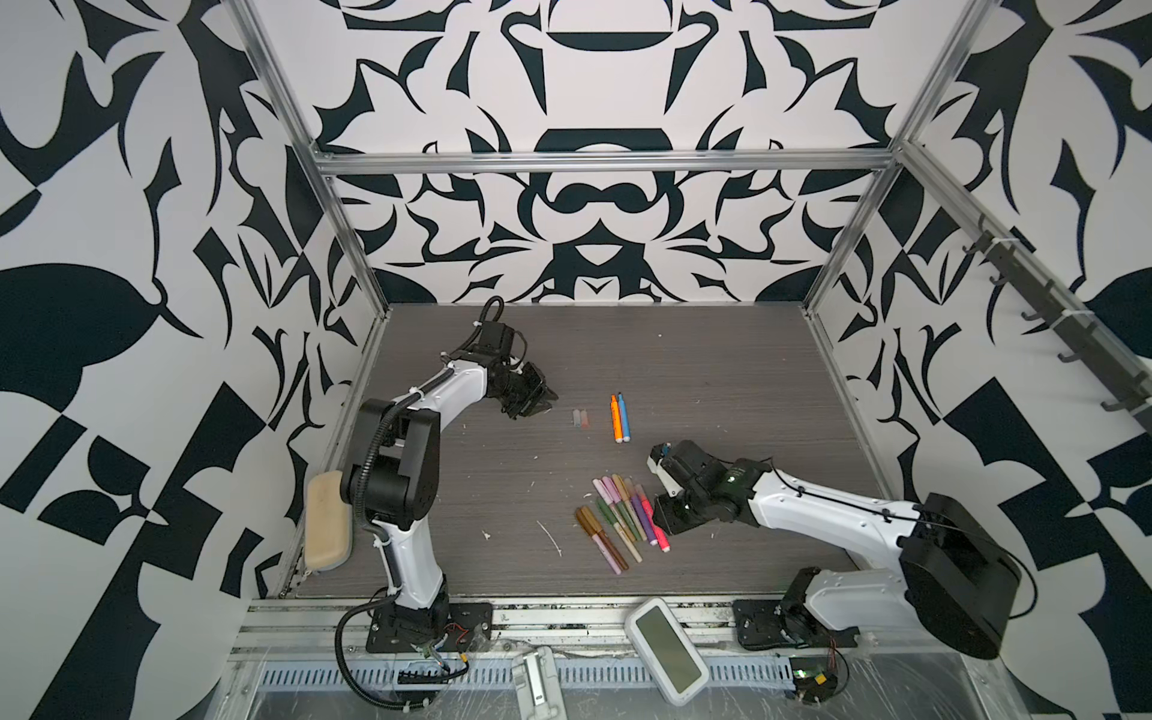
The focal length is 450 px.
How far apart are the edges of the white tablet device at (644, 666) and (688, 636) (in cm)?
8.0
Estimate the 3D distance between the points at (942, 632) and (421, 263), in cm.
116.5
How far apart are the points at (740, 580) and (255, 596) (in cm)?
84.8
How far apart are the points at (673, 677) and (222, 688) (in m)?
0.696
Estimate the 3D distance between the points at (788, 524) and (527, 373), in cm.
50.6
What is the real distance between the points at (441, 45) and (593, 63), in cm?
27.1
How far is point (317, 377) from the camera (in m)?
0.995
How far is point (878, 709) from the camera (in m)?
0.684
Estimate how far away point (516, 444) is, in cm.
97.4
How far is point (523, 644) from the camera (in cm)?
73.8
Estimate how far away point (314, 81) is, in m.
0.850
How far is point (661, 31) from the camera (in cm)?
78.4
